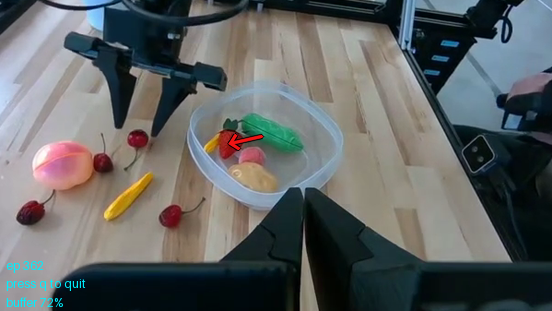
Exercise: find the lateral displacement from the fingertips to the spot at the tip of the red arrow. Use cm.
7.6 left

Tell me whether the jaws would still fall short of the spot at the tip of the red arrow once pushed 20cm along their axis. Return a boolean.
True

